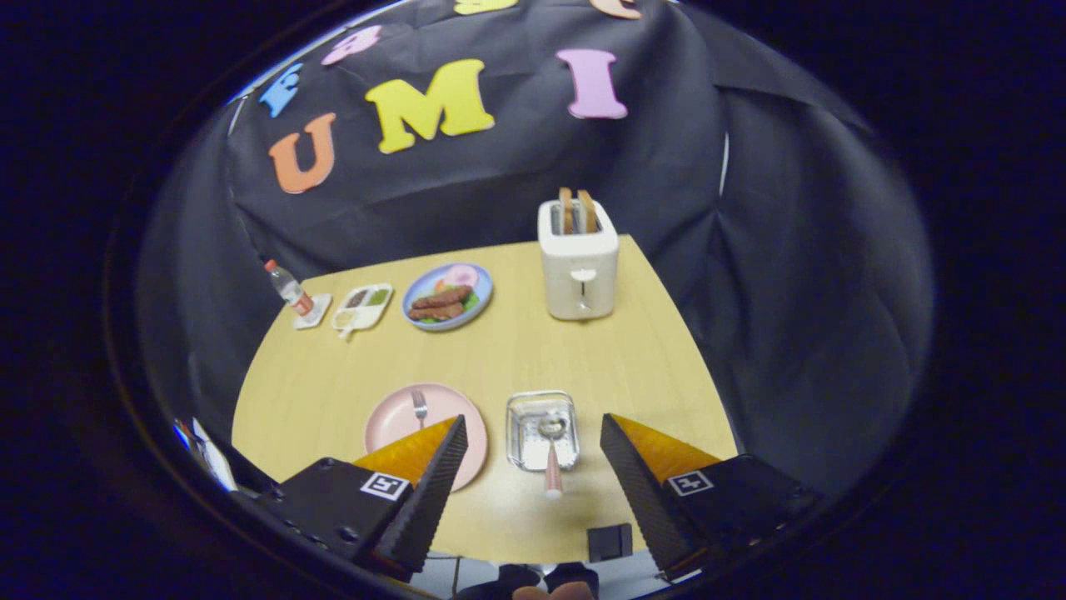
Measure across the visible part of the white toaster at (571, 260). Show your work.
Real span ≈ 11.3 cm
Endpoints: (542, 260), (616, 260)
Apparent span = 616 - 542 = 74 px
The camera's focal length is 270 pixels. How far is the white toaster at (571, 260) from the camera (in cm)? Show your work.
Distance from the camera = focal length · real span / apparent span = 270 · 11.3 / 74 = 41.2 cm
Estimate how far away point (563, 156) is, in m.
0.628
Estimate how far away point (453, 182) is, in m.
0.654
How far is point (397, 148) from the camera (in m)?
0.548
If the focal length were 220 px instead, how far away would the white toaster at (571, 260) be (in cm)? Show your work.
Distance from the camera = focal length · real span / apparent span = 220 · 11.3 / 74 = 33.6 cm
